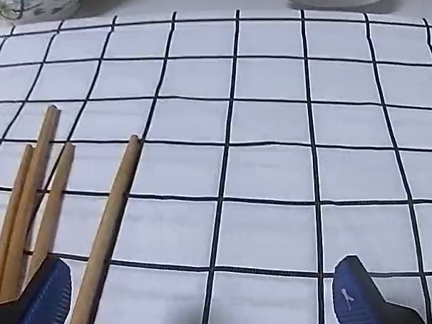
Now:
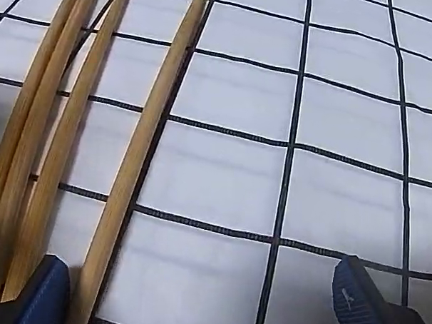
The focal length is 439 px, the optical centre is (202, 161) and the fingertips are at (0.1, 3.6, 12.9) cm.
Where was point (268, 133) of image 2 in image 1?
[193, 262]
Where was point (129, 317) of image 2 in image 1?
out of view
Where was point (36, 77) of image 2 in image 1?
[6, 240]
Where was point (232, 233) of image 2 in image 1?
out of view
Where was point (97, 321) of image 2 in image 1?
out of view
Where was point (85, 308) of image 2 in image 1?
out of view
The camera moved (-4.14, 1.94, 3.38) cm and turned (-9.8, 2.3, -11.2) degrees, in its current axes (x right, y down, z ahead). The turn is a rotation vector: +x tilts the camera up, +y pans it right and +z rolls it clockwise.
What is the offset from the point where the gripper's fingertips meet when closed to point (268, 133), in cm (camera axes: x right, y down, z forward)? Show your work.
Same point in image 1: (193, 262)
Lens distortion: small
Without the rotation = (193, 262) rotated by (9.8, -2.3, 11.2) degrees = (164, 181)
Parallax in x = 164 - 268 = -104 px
Pixels from centre = 164 - 202 = -38 px
Depth = (focal length · move right - pixels from centre · move ahead) / parallax = (439 · (-4.14) - (-38) · 3.38) / (-104) = (-1817.46 - (-128.44)) / (-104) = -1689.02 / (-104) = 16.2 cm
Right of the camera = (x - centre x) · depth / focal length = (268 - 202) · 16.2 / 439 = 2.4 cm
Down from the camera = (y - centre y) · depth / focal length = (133 - 161) · 16.2 / 439 = -1.0 cm
From the fingertips = (right, down, depth) - fingertips = (2.4, -1.0, 16.2) - (0.1, 3.6, 12.9) = (2.3, -4.6, 3.3) cm
Would the fingertips close on that exact spot? no
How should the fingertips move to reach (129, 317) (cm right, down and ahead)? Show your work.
Same point in image 1: out of view, so can't triangulate
Estimated depth ≈ 11.8 cm
Right of the camera ≈ -2.1 cm
Down from the camera ≈ 4.4 cm
From the fingertips = (right, down, depth) - fingertips = (-2.1, 4.4, 11.8) - (0.1, 3.6, 12.9) = (-2.2, 0.8, -1.1) cm
Would the fingertips close on that exact spot? maybe
